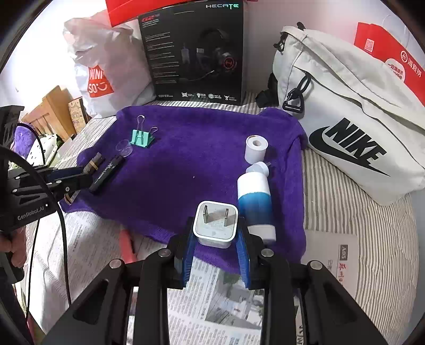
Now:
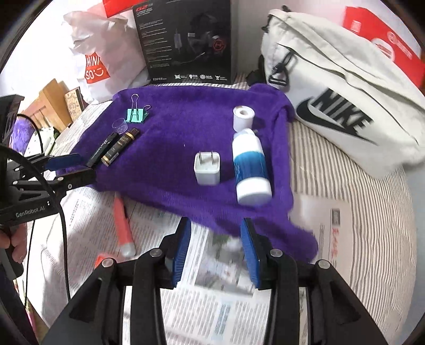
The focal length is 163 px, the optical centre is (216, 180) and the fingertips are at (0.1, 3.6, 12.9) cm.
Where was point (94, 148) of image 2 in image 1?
[97, 170]
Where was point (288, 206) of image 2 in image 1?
[300, 248]
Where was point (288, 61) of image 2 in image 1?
[303, 86]
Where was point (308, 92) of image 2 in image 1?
[323, 121]
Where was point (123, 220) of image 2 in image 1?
[130, 255]
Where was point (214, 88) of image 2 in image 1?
[224, 112]
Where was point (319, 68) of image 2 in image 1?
[336, 95]
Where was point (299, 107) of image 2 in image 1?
[313, 135]
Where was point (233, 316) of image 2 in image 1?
out of view
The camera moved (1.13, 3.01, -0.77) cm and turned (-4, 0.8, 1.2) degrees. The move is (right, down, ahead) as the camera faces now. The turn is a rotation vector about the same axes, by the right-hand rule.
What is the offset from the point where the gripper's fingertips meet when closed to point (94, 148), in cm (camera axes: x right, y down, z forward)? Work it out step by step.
In image 1: (97, 170)
Lens distortion: too large to triangulate
Depth by eye ≈ 22.5 cm
Right of the camera ≈ -21.5 cm
Down from the camera ≈ -5.6 cm
From the fingertips = (right, down, depth) - fingertips = (-21.5, -5.6, 22.5) - (0.1, 3.6, 12.9) = (-21.6, -9.2, 9.6) cm
Between the fingers? no
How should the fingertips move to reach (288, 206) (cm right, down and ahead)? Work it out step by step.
In image 1: (300, 248)
Lens distortion: too large to triangulate
Depth by eye ≈ 13.8 cm
Right of the camera ≈ 6.6 cm
Down from the camera ≈ 2.4 cm
From the fingertips = (right, down, depth) - fingertips = (6.6, 2.4, 13.8) - (0.1, 3.6, 12.9) = (6.5, -1.2, 0.9) cm
Between the fingers? no
